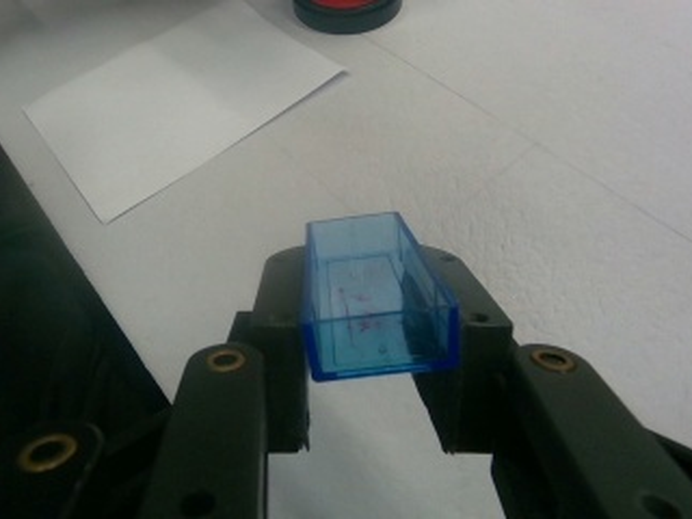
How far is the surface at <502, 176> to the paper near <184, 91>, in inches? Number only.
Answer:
6.9
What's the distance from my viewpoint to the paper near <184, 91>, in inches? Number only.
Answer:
10.1
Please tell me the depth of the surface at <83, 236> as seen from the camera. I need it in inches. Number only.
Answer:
8.3
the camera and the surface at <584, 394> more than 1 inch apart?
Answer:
yes
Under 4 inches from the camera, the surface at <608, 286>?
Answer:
no
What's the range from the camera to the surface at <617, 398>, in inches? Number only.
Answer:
2.5
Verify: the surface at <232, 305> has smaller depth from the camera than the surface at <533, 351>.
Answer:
no
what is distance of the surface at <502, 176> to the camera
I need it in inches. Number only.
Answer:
8.8
